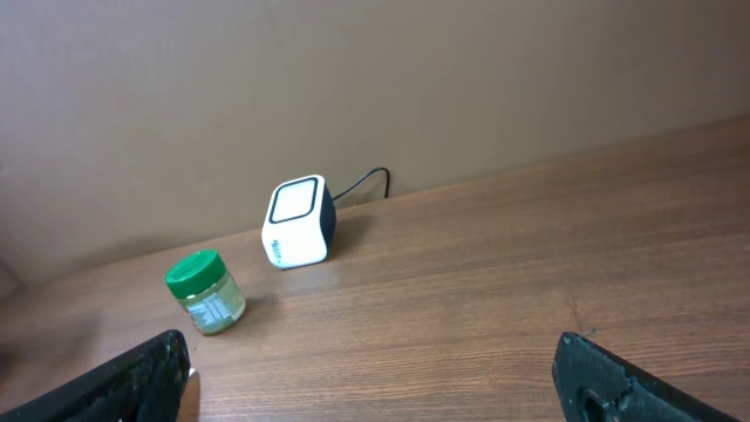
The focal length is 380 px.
Input: If a marble started at the green-lidded jar and rolled straight toward the left edge of the photo, would it cross the photo's centre line?
Output: no
Input: If a banner gradually covered the image from the bottom up, which of the green-lidded jar or the white barcode scanner would be hidden first?
Output: the green-lidded jar
Input: Which edge of the photo, left or right, is the green-lidded jar nearer to?
Output: left
